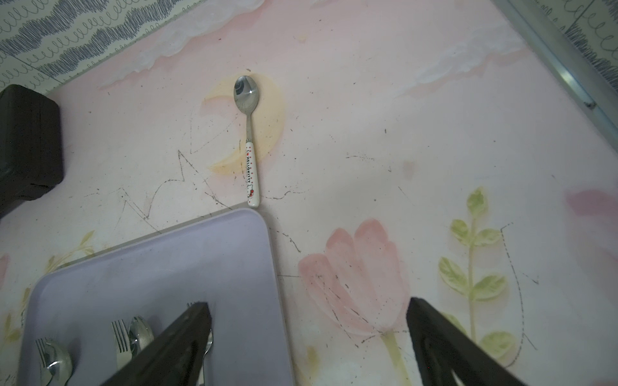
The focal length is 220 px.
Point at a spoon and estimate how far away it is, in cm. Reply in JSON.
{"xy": [140, 331], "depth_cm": 24.7}
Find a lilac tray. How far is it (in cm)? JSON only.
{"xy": [209, 261], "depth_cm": 26.3}
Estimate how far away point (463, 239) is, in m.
0.204
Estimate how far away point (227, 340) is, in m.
0.235
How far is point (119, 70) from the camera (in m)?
0.415
